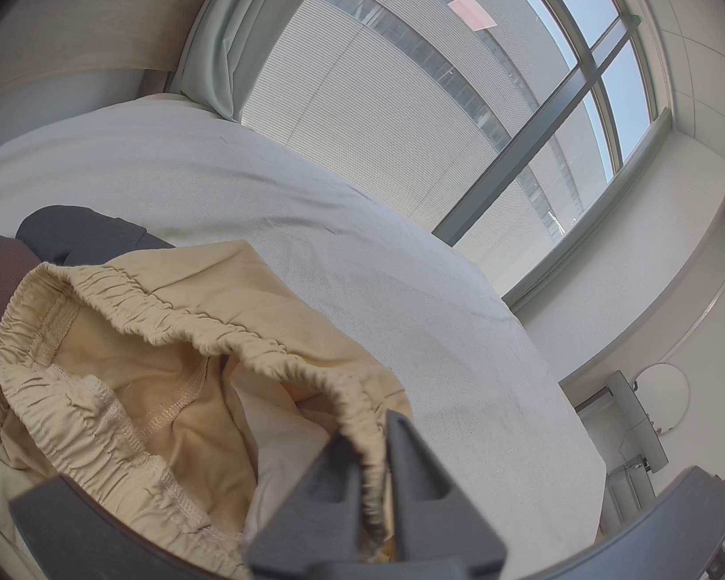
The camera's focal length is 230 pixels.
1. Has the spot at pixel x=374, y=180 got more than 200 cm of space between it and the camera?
No.
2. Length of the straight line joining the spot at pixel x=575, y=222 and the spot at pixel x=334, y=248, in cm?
Roughly 226 cm.
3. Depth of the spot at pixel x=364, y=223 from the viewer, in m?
Roughly 0.65 m.
